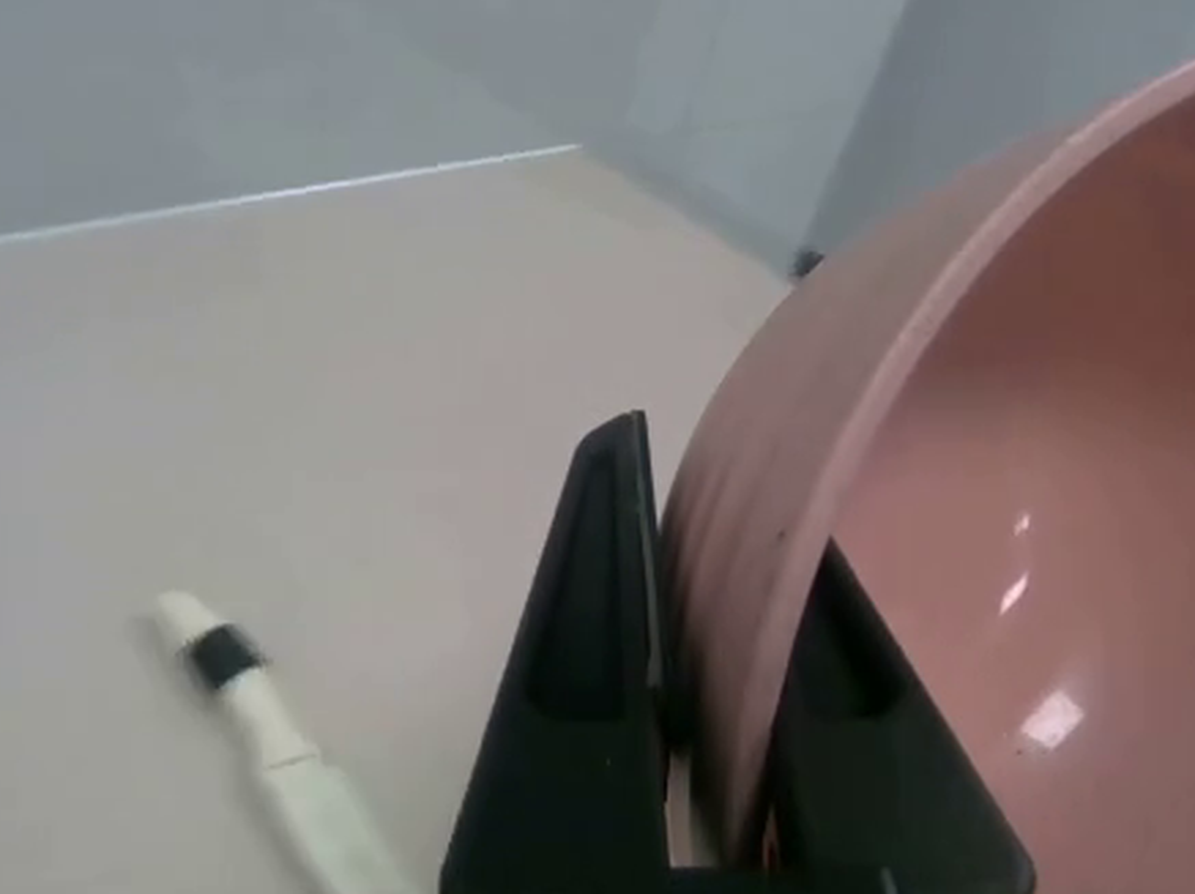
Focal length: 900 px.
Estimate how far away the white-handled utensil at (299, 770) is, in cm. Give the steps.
Actual size ~ 2.5 cm
Edges: (261, 796), (323, 755)
Size in the image = sqrt((323 - 261)**2 + (796 - 755)**2) = 74 px
Distance from the camera = focal length * actual size / size in the image = 900 * 2.5 / 74 = 30.4 cm
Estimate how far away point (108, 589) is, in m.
0.35
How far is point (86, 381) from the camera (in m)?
0.45
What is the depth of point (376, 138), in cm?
69.4
